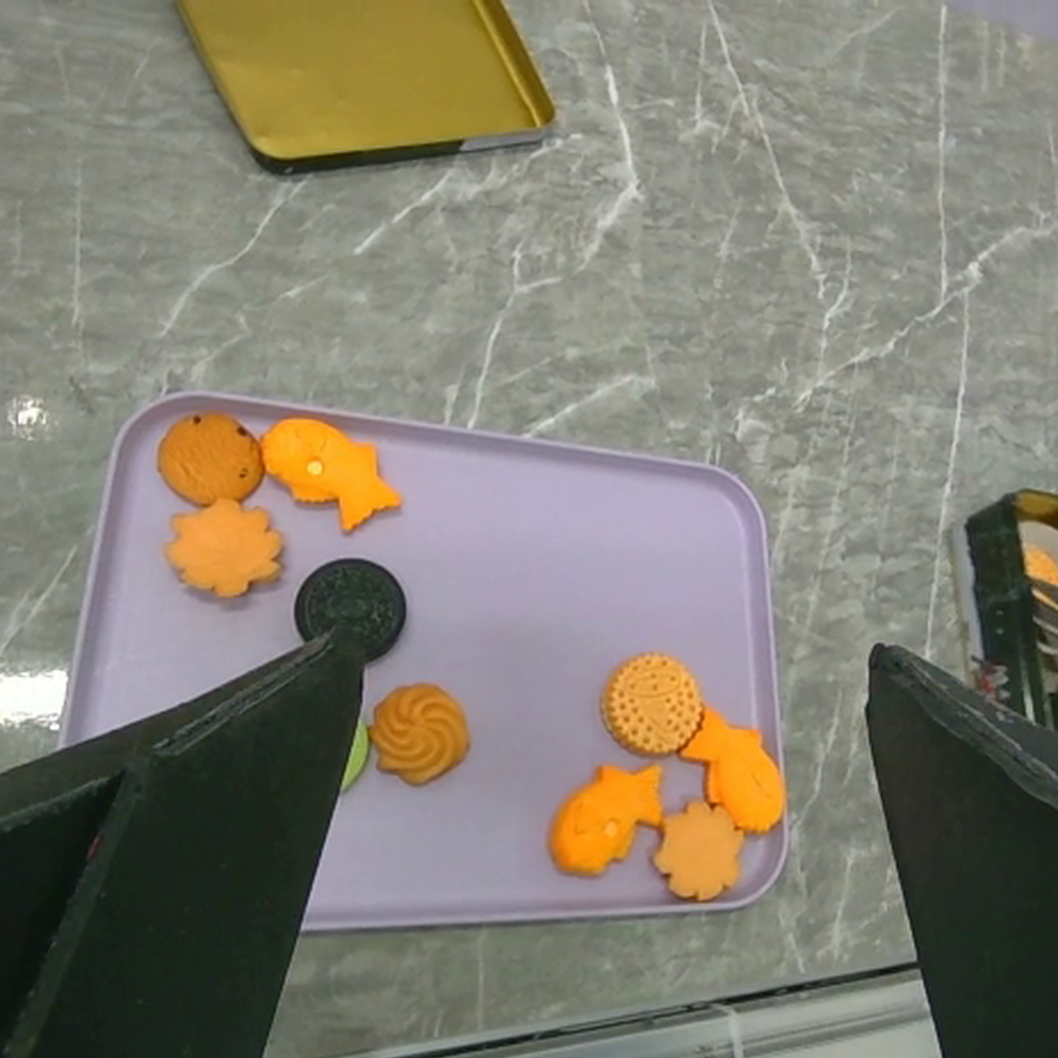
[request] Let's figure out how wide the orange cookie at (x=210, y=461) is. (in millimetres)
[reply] Around 43 millimetres across.
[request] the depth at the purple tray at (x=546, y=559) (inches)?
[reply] Estimated at 17.1 inches.
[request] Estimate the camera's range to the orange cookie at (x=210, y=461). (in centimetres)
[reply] Roughly 37.9 centimetres from the viewpoint.
